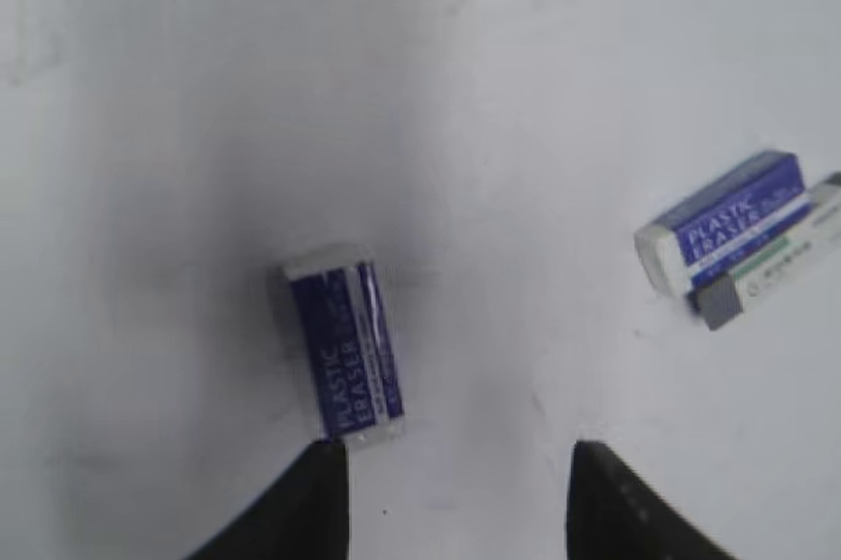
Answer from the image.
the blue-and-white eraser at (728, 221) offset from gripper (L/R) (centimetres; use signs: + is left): -7.4
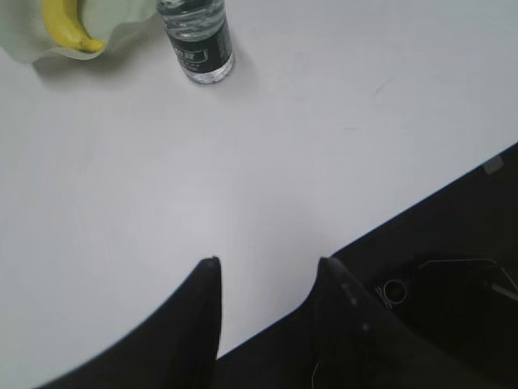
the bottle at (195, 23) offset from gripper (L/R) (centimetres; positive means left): 5.9
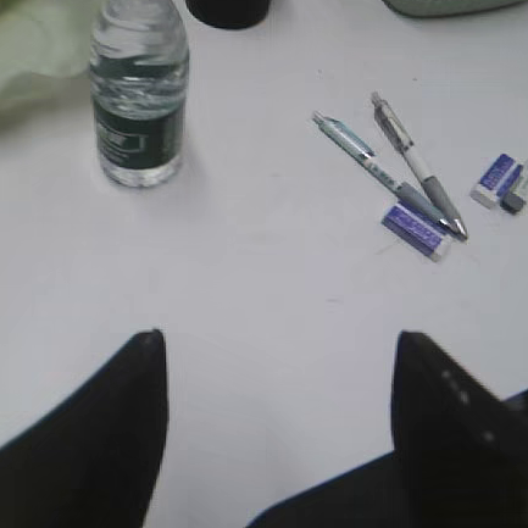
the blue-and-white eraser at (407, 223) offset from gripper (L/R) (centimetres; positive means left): -9.8
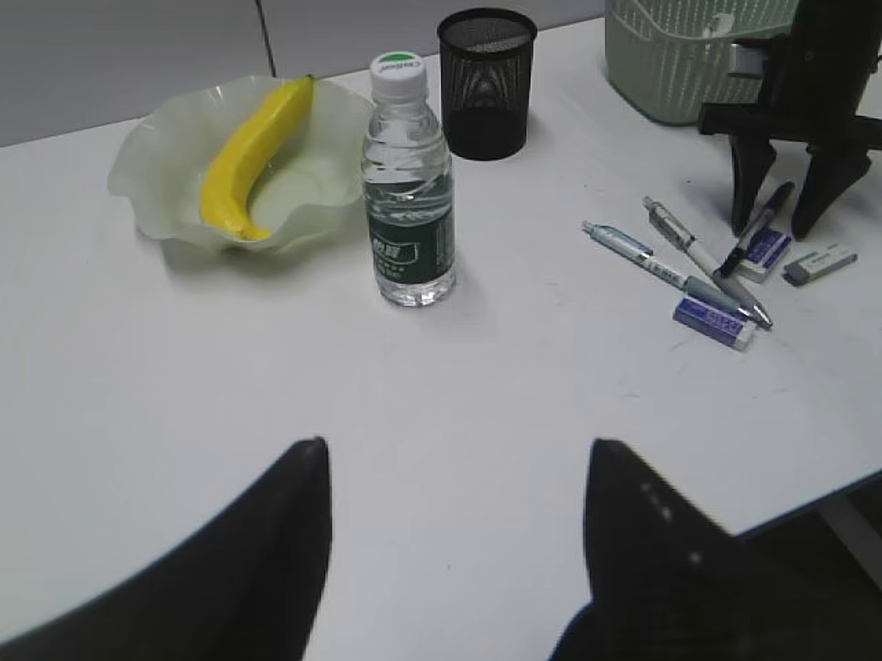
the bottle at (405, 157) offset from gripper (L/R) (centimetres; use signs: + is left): 2.5
